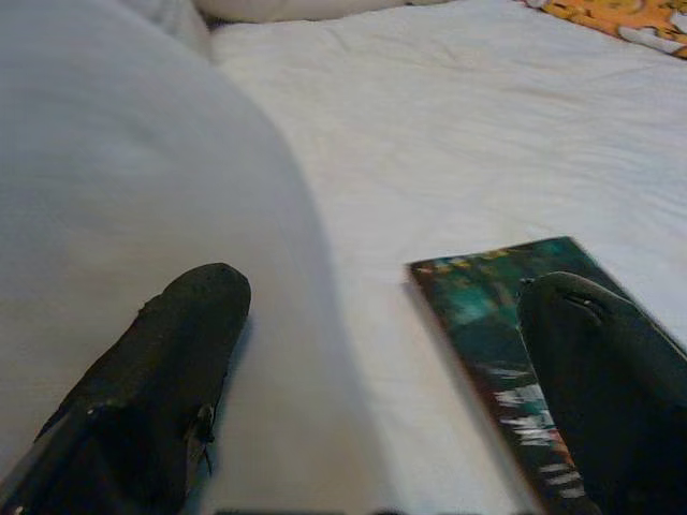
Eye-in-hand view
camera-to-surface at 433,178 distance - 17.4 inches
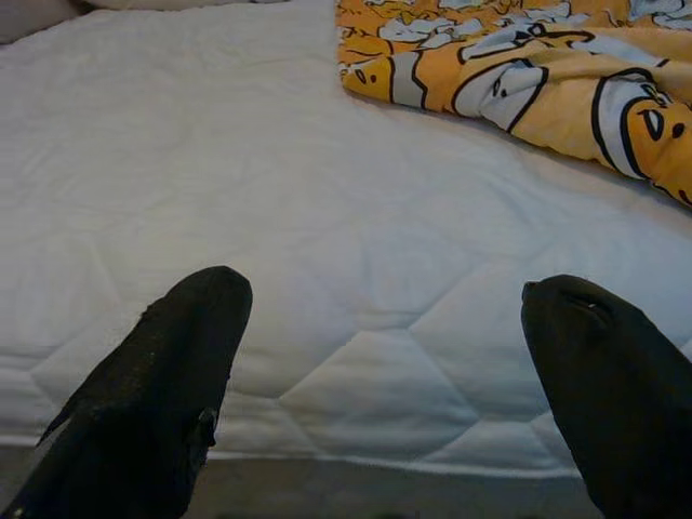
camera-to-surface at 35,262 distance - 14.6 inches
